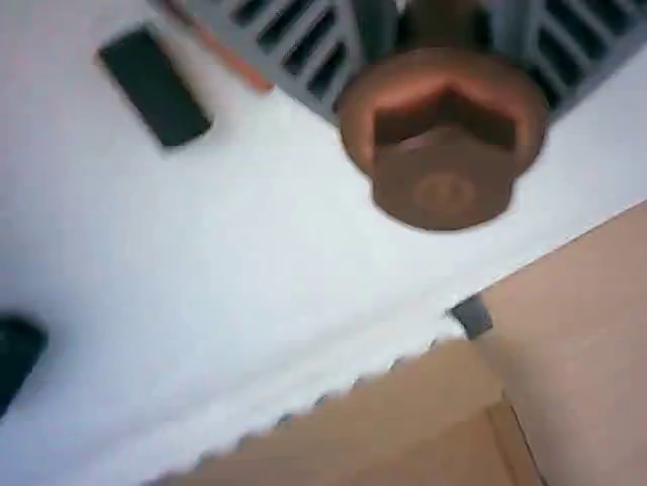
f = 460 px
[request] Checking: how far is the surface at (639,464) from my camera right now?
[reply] 23.2cm.
